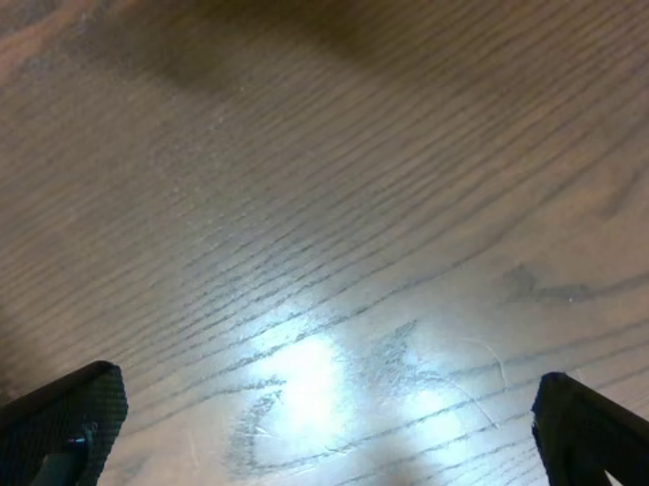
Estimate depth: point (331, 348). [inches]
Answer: I'd say 8.5 inches.
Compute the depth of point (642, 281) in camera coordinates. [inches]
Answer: The depth is 8.3 inches.
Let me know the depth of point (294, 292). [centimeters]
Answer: Depth: 20.9 centimeters.
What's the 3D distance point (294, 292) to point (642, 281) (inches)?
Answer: Roughly 6.6 inches in a straight line.
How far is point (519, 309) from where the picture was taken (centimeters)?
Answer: Depth: 21.3 centimeters.
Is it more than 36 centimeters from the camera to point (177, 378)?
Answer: no
